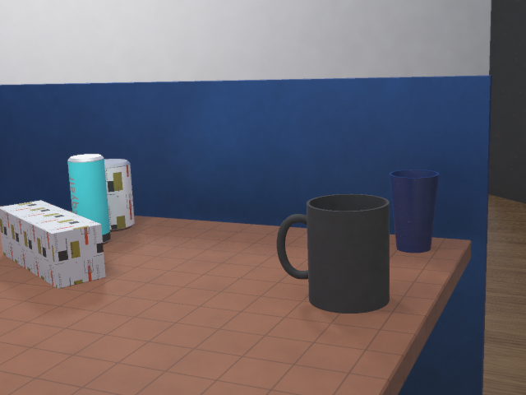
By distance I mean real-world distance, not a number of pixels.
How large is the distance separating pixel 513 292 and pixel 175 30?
2284 millimetres

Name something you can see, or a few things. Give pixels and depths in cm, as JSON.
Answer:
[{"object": "box", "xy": [53, 243], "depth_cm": 86.6}, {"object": "can", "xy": [89, 190], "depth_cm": 104.7}]

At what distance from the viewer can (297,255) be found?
98.1 cm

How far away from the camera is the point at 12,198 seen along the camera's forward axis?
4.894 feet

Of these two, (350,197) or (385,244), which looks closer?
(385,244)

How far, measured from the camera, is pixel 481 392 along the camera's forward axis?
3.794 feet

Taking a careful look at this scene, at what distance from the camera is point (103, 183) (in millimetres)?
1063

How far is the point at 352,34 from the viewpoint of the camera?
14.456ft

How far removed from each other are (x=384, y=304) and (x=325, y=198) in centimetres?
13.8

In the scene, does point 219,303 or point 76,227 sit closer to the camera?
point 219,303

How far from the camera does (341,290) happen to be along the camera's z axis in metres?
0.757

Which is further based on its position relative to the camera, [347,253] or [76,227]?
[76,227]

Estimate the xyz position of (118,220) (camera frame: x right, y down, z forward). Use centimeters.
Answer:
(-23.4, 3.7, 114.8)

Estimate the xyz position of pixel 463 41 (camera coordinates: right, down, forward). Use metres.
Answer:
(1.332, -1.037, 4.714)

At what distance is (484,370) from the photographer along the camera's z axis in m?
2.317

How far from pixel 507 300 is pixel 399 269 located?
221.9cm

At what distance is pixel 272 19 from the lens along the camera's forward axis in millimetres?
4198

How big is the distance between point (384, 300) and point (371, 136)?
428 mm
